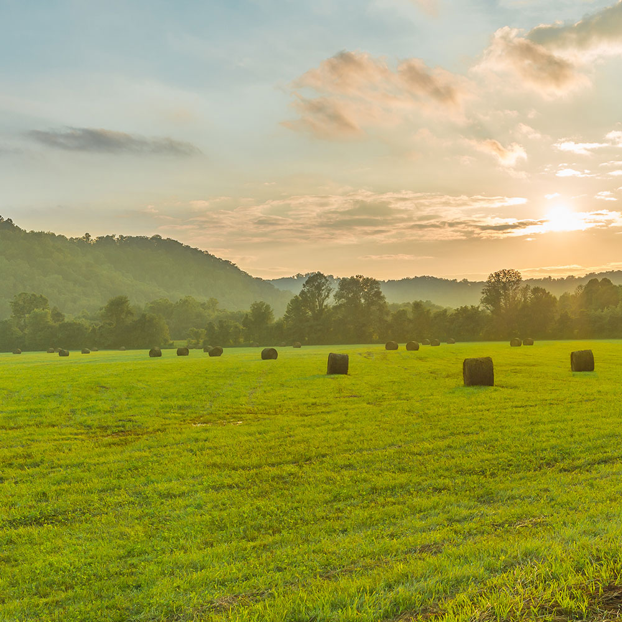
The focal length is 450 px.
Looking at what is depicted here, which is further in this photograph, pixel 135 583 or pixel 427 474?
pixel 427 474

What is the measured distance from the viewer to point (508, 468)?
1098 cm

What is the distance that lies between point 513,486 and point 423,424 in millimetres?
6034

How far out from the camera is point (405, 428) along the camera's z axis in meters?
15.1

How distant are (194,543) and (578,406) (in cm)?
1655

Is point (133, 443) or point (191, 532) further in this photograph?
point (133, 443)

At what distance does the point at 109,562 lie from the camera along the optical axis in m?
7.25

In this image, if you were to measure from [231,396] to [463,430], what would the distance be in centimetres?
1324

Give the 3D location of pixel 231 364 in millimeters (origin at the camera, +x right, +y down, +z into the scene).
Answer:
(-7568, 5135, 42500)

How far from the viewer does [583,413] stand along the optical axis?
1670cm

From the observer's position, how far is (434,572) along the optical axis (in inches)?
232

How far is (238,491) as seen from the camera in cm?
1013

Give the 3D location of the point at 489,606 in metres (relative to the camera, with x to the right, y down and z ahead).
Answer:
(1.86, 3.08, 4.64)

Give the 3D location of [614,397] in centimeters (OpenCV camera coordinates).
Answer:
(1354, 385, 1989)

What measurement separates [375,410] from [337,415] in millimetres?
1698

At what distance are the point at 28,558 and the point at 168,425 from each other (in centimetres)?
1006

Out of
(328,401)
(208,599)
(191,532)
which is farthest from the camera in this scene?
(328,401)

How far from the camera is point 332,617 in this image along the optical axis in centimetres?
509

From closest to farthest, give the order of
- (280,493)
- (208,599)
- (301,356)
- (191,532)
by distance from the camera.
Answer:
1. (208,599)
2. (191,532)
3. (280,493)
4. (301,356)

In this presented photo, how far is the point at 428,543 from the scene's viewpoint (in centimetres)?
704

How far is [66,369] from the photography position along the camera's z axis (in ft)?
125

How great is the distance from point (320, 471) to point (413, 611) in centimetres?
616

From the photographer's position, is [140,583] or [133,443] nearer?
[140,583]
